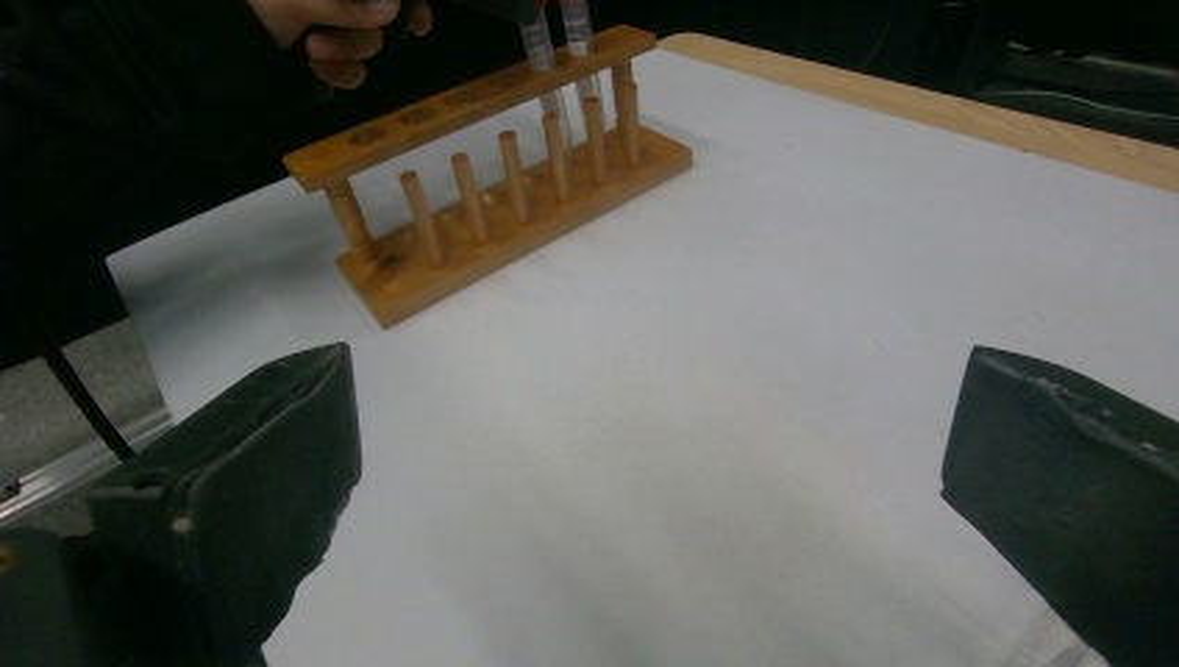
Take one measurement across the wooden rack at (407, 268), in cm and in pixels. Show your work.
Physical size ≈ 20.5 cm
Edge pixels: (349, 235), (635, 92)
Size in pixels = √((635 − 349)² + (235 − 92)²) = 320 px
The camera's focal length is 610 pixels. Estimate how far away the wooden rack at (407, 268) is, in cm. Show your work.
Depth = focal length × physical size / size in pixels = 610 × 20.5 / 320 = 39.1 cm
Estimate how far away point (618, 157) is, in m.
0.42
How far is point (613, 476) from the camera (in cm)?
25.6
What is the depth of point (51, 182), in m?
0.30
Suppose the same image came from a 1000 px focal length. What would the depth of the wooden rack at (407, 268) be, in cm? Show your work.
Depth = focal length × physical size / size in pixels = 1000 × 20.5 / 320 = 64.1 cm
